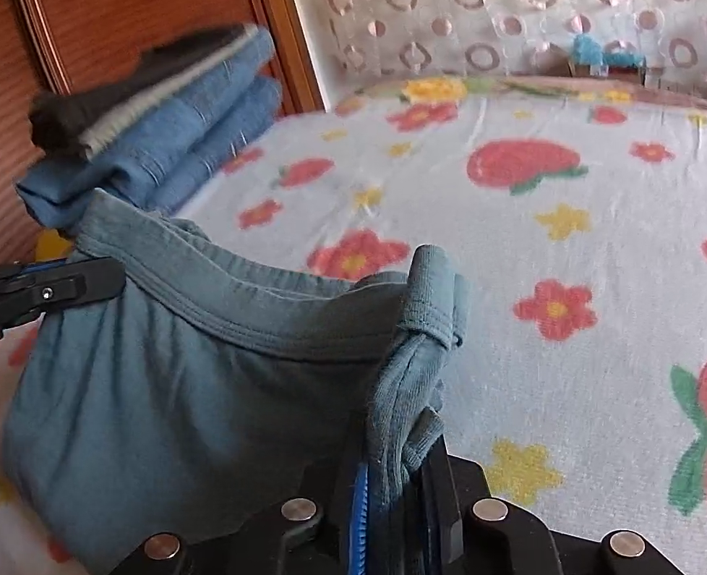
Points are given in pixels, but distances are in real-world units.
Q: how far apart pixel (553, 395) and pixel (102, 73)
A: Approximately 102.4 centimeters.
Q: Estimate the true distance between pixel (582, 482) and pixel (350, 65).
A: Approximately 229.1 centimeters.
Q: What distance separates pixel (283, 315) from the camera?
A: Approximately 16.4 centimeters.
